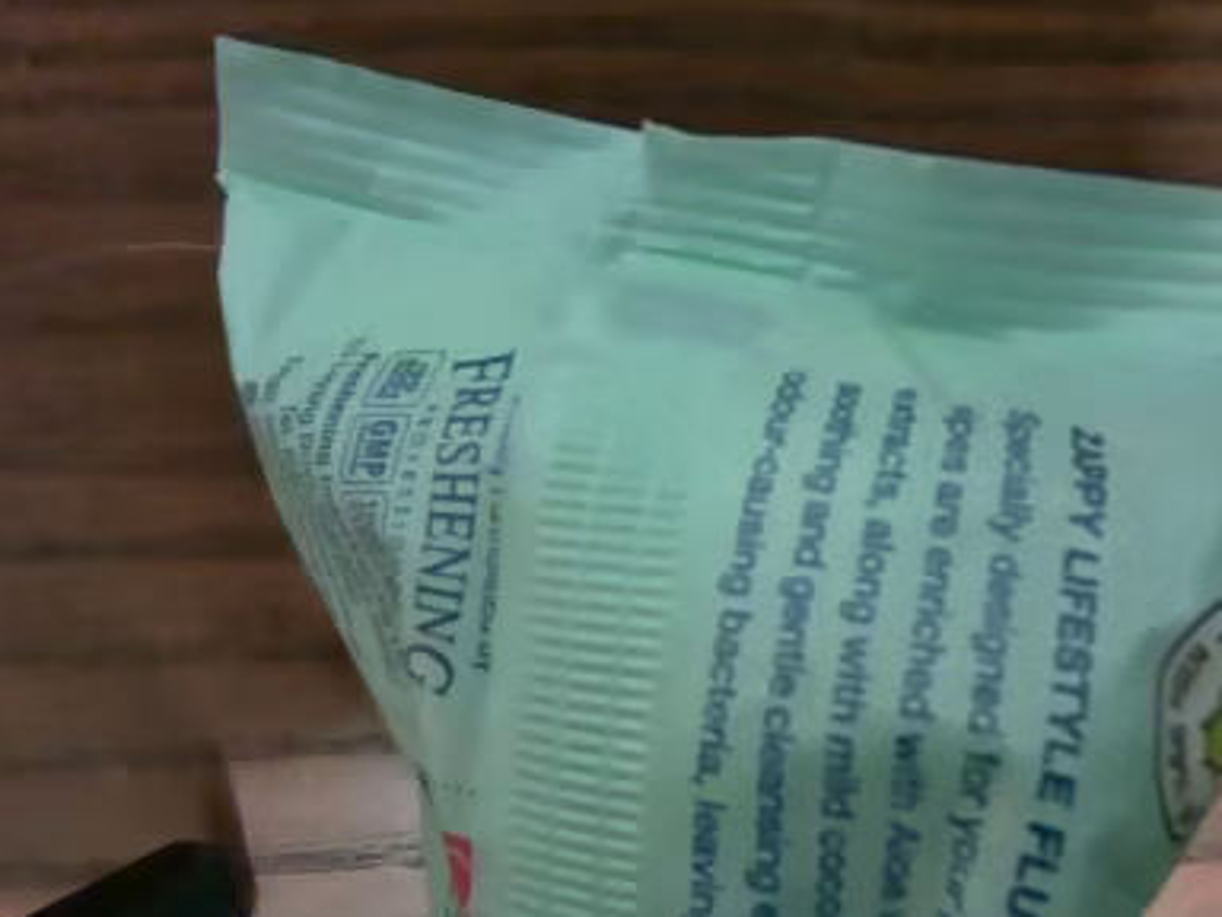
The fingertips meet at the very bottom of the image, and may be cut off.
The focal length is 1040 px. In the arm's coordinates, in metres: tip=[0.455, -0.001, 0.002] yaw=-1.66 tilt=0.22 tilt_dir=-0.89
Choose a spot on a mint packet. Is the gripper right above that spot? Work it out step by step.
Mint packet: pixel (806, 651)
Where the gripper would land: (715, 822)
Error right in the image ≈ 0.000 m
Error up in the image ≈ 0.037 m
Image right, in the arm's axes = (cos(yaw), sin(yaw)) = (cos(-1.66), sin(-1.66)) = (-0.089, -0.996)
Image up, in the arm's axes = (-sin(yaw), cos(yaw)) = (0.996, -0.089)
Move = error right × image right + error up × image up = 0.000 × (-0.089, -0.996) + 0.037 × (0.996, -0.089) = (0.037, -0.003) m
New position = tip + move = (0.455, -0.001) + (0.037, -0.003) = (0.492, -0.004) m
Distance to move = √(0.037² + (-0.003)²) = 0.037 m
Lined up (within 0.02 m)? 0.037 ≥ 0.02, so no
